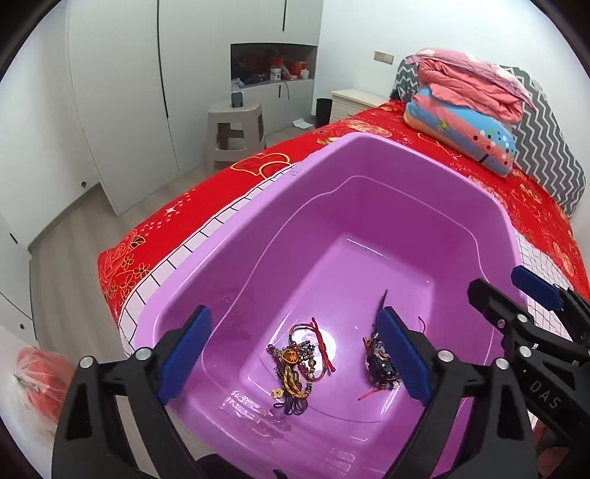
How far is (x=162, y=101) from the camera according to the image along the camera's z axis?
93.7cm

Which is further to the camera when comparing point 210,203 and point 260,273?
point 210,203

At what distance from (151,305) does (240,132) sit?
1.439 meters

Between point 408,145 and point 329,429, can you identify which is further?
point 408,145

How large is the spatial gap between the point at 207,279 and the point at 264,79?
6.764ft

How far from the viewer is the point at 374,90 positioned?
1.577 metres

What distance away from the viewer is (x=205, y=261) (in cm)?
12.9

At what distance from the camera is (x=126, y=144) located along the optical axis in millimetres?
918

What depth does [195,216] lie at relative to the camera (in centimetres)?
41.1

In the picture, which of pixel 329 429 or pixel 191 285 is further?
pixel 329 429

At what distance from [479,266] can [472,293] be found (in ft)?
0.540

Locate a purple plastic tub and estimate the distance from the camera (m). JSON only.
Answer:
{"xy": [228, 254], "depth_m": 0.147}

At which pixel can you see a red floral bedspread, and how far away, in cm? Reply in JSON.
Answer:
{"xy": [154, 240], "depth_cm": 36.8}

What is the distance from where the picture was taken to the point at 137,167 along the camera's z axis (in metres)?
1.066

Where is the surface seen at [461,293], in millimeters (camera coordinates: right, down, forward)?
(222, 63, 238)

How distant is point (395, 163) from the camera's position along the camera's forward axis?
280 mm

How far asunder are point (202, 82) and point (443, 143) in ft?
4.671

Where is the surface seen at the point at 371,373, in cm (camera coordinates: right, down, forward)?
(9.3, 15.6, 23.5)

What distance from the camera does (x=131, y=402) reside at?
1.64 inches
